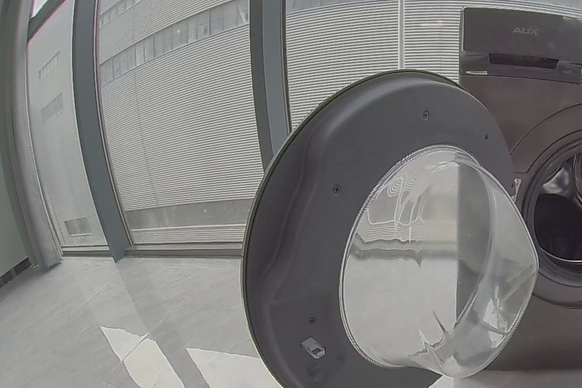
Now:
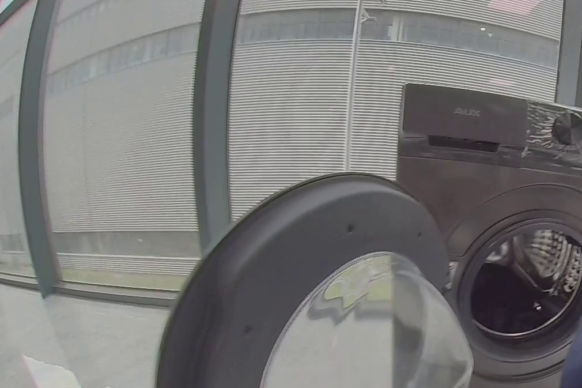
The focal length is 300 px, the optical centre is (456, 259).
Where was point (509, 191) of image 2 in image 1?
[570, 107]
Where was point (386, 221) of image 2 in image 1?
[457, 116]
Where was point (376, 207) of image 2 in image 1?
[448, 101]
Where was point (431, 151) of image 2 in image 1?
[492, 69]
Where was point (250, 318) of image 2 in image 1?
[339, 180]
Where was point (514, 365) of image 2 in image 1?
[575, 290]
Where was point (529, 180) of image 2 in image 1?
out of view
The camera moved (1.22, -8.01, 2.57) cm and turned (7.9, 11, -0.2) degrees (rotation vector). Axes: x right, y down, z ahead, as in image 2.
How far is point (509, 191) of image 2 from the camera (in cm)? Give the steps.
Same point in image 1: (570, 107)
Lens distortion: too large to triangulate
Depth: about 52.3 cm
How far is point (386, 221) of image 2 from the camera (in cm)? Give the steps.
Same point in image 1: (457, 116)
Lens distortion: too large to triangulate
Depth: about 32.3 cm
